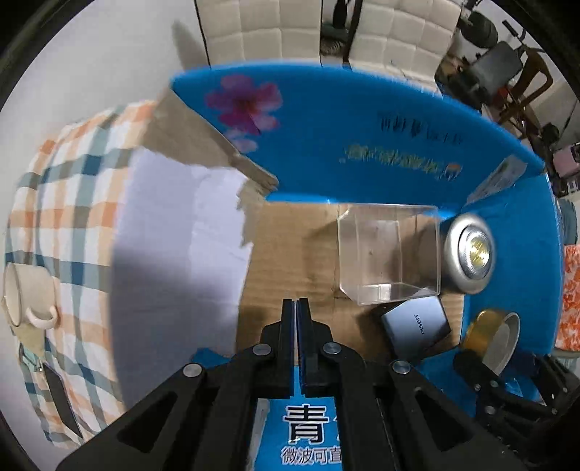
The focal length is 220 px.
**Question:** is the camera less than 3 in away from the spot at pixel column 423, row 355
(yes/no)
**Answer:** no

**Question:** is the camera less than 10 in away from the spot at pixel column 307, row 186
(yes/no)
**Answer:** yes

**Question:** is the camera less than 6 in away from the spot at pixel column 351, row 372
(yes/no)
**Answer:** yes

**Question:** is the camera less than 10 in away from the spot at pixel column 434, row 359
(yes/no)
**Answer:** yes

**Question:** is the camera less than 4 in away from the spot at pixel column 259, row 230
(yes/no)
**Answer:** no

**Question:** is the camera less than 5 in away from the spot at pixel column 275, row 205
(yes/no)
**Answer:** no

